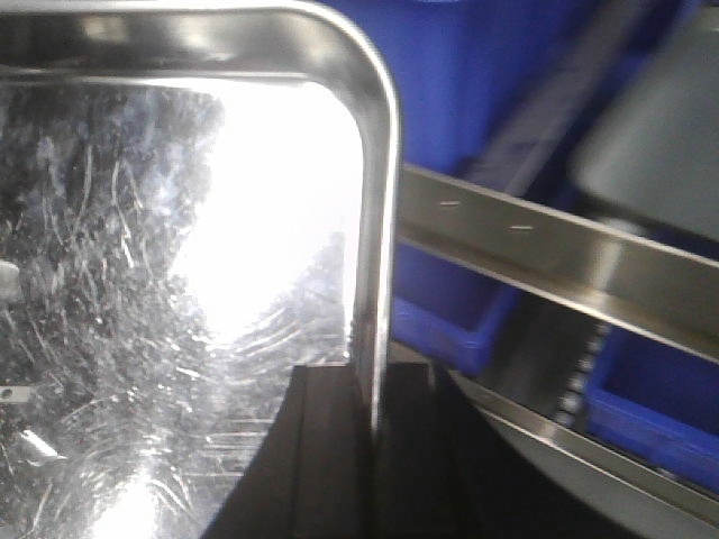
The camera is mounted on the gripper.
Need to know the nearer one: the silver tray located at 170,258 or the spot at pixel 455,216.
=> the silver tray located at 170,258
Depth-wise, the spot at pixel 535,478 or the spot at pixel 229,122: which comes first?
=> the spot at pixel 535,478
Camera distance of the spot at pixel 89,318?
=> 0.139 m
Which of the spot at pixel 305,142 or the spot at pixel 480,75 is the shorter distance from the camera?
=> the spot at pixel 305,142
